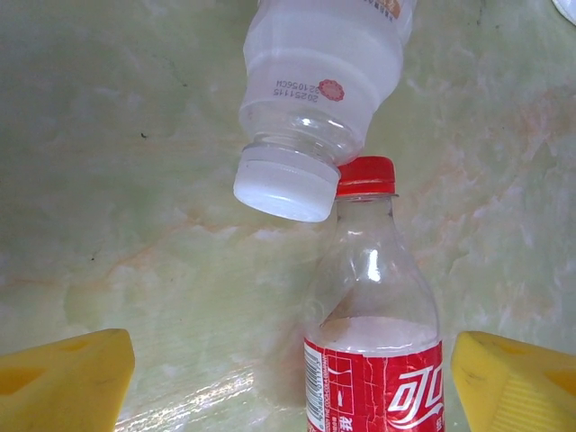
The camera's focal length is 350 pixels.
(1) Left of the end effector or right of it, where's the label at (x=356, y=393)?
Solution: Right!
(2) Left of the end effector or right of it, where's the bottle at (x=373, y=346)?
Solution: Right!
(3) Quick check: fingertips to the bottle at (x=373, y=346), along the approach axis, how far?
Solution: Something like 29mm.
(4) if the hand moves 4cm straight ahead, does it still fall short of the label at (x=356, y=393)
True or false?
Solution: False
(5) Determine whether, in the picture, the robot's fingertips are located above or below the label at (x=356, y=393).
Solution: In the picture, the robot's fingertips are above the label at (x=356, y=393).
